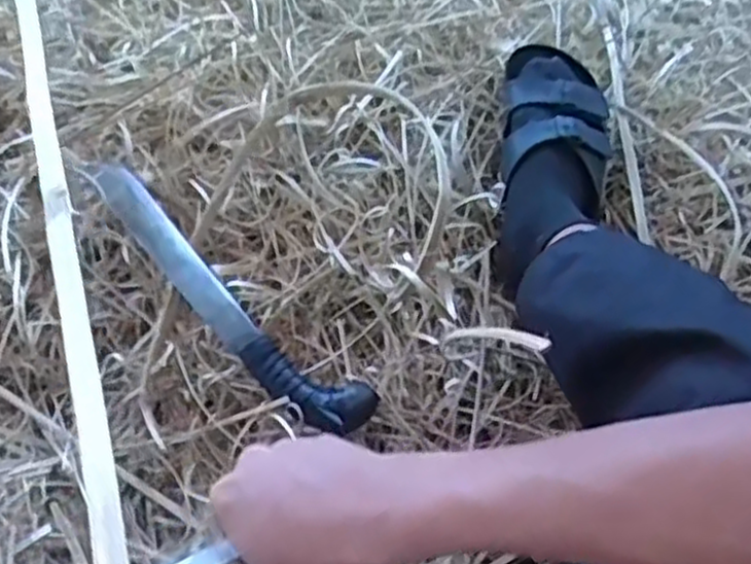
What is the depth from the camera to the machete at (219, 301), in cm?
74.3
